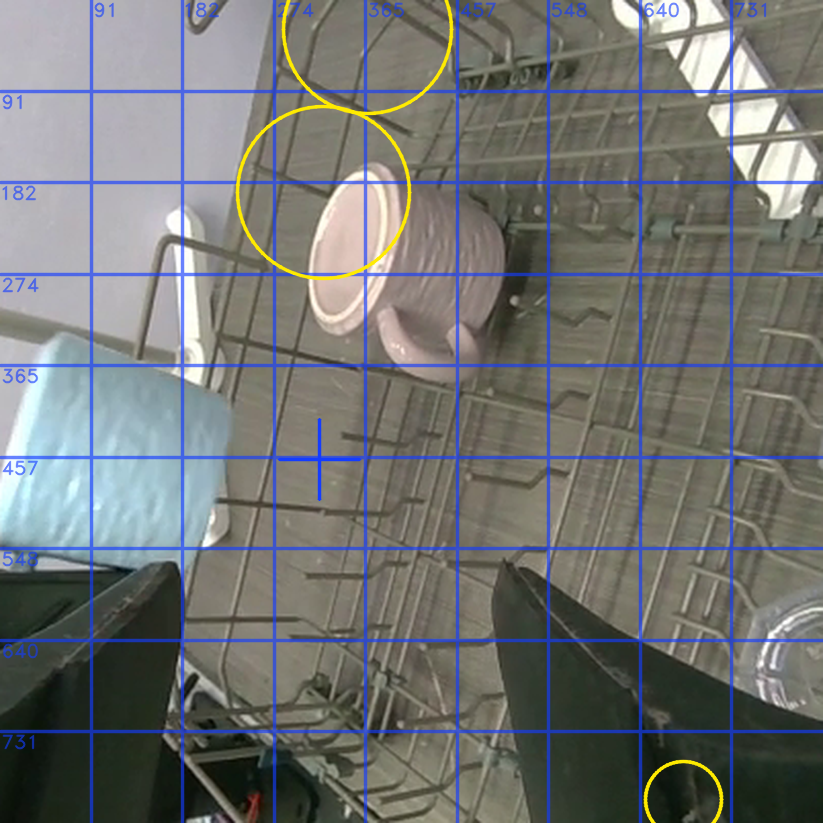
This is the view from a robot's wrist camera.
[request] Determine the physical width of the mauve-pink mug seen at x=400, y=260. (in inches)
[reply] 5 inches
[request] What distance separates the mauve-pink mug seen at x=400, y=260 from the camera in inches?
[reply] 17 inches
